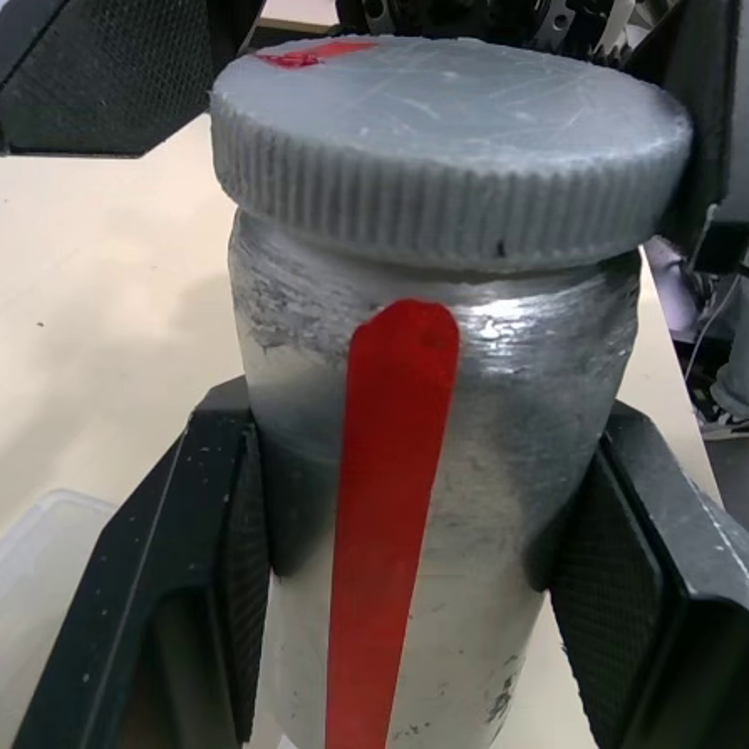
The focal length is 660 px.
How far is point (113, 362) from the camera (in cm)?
33.6
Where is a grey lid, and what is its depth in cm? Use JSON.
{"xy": [401, 149], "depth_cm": 5.3}
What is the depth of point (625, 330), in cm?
6.6
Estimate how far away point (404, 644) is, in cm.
7.7
